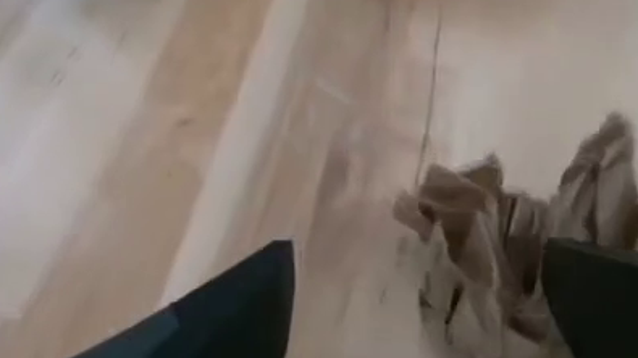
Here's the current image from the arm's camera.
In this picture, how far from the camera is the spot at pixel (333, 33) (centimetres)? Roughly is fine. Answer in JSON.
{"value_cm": 23}

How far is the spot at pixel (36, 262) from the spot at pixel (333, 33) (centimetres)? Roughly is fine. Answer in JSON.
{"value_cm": 14}

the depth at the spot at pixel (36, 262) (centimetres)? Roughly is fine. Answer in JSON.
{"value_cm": 20}

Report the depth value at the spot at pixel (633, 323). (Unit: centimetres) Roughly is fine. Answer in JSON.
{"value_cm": 7}

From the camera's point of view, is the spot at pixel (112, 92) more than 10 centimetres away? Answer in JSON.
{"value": true}

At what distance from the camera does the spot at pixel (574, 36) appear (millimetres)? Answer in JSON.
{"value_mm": 195}

